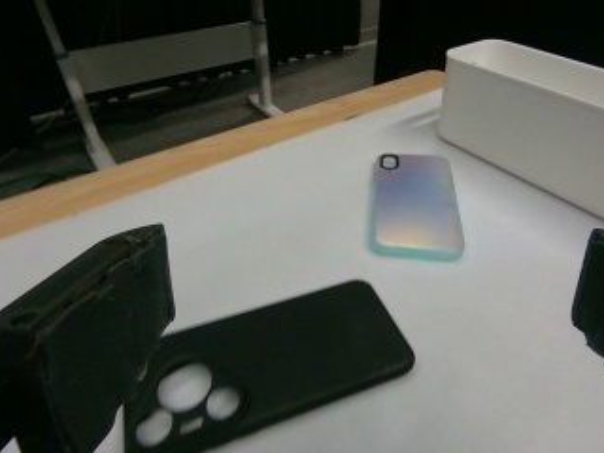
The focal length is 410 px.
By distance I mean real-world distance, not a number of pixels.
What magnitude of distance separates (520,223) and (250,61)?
7.034ft

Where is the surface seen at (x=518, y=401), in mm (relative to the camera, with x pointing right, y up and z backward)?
(125, -101, -226)

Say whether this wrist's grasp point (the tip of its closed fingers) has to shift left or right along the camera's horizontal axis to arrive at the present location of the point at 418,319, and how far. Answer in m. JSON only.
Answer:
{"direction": "right", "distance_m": 0.060}

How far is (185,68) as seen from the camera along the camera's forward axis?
1.72 m

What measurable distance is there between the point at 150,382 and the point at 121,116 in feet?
6.45

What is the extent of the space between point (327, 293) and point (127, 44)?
1584 mm

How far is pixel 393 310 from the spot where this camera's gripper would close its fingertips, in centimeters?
18.1

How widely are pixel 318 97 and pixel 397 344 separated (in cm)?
202.1

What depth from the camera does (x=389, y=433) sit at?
0.711 feet

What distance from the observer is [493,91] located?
37.9 centimetres

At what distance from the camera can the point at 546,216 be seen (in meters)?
0.35

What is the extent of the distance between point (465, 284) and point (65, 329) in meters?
0.28

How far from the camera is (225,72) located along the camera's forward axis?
227.3cm

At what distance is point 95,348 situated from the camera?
65 mm

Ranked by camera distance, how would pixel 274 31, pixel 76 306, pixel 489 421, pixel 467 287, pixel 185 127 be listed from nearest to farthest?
pixel 76 306 < pixel 489 421 < pixel 467 287 < pixel 185 127 < pixel 274 31

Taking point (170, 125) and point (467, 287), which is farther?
point (170, 125)

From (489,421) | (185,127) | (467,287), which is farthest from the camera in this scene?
(185,127)

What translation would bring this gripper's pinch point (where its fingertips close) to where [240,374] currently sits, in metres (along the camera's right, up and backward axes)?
(-0.053, -0.076, -0.123)

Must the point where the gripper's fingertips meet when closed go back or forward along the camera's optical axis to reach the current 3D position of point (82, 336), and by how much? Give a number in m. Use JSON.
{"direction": "back", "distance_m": 0.050}

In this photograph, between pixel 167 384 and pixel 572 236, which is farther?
pixel 572 236

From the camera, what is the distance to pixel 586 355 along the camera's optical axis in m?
0.25

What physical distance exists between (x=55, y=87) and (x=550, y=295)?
202.5 cm

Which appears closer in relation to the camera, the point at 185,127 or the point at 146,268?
the point at 146,268

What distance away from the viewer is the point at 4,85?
137.3 centimetres

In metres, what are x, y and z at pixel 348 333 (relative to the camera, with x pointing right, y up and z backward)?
(0.029, -0.067, -0.255)

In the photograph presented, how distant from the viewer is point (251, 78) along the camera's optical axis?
2.30 m

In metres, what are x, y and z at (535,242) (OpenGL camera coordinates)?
(0.195, -0.013, -0.328)
